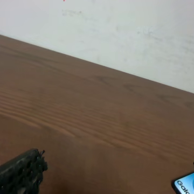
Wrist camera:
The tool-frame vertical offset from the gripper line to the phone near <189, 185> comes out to 187 millimetres down.
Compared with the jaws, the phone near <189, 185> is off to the right.
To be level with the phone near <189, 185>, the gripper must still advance 126 millimetres.
